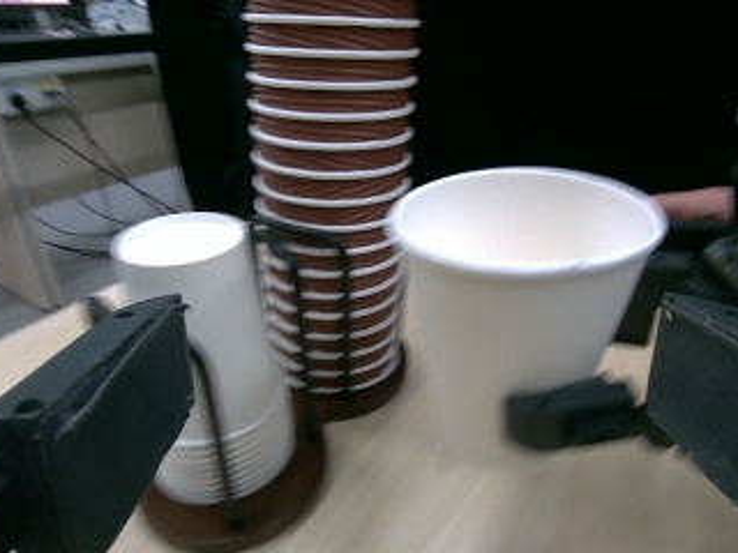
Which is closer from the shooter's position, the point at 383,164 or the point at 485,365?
the point at 485,365

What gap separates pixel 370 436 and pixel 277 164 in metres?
0.171

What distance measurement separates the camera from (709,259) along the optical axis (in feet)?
0.622

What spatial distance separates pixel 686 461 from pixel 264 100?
0.316 meters

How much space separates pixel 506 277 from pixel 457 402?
0.059 metres

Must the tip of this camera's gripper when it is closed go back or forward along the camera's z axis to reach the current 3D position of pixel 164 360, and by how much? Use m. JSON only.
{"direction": "back", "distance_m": 0.029}

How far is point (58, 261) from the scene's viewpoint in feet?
5.968

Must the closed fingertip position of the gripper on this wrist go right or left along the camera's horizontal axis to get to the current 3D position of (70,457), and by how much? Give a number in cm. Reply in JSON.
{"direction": "left", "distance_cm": 4.8}

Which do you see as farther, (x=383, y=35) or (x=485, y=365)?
(x=383, y=35)

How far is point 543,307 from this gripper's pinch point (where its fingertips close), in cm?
4.3

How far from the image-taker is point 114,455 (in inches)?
2.74

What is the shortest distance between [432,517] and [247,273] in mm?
159

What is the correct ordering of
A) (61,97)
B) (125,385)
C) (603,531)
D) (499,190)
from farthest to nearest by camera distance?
1. (61,97)
2. (603,531)
3. (499,190)
4. (125,385)

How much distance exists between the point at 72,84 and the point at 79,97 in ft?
0.132

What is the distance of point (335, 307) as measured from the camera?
0.290m

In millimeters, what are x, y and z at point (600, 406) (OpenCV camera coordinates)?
(71, 40, 151)

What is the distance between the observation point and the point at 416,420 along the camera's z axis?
0.321 meters

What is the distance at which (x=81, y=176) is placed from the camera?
60.48 inches

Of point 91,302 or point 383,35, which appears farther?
point 383,35

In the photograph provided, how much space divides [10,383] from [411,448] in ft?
0.918

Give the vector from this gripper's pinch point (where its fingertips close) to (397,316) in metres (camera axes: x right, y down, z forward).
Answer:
(0.007, 0.019, 0.216)

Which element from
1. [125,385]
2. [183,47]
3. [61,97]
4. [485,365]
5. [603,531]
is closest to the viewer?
[125,385]

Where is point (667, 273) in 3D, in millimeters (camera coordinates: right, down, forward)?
(117, -1, 193)

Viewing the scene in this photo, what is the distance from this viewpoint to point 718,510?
264 millimetres

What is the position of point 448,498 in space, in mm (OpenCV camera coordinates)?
(44, 121, 271)

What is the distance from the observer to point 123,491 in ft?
0.236

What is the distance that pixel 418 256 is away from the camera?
14.4 cm
